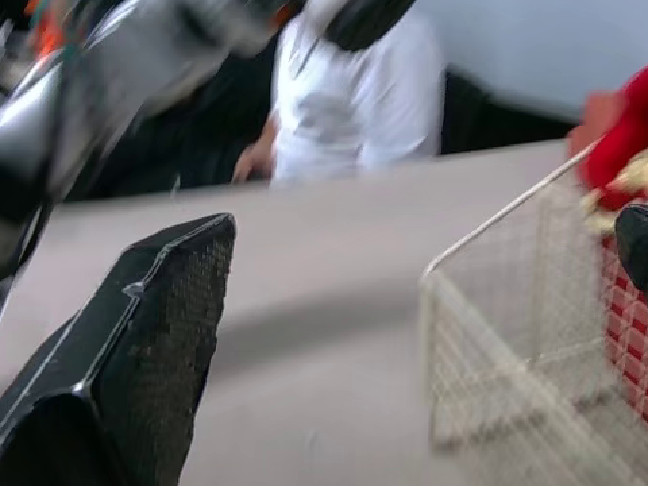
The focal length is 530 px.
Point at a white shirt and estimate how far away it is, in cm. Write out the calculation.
Position in the image: (353, 111)
Edge pixels: (273, 99), (443, 92)
Size in the image = √((443 − 273)² + (99 − 92)²) = 170 px
Real size ≈ 30.8 cm
Depth = focal length × real size / size in the image = 530 × 30.8 / 170 = 96.0 cm
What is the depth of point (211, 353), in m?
0.087
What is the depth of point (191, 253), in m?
0.080
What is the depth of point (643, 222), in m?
0.092
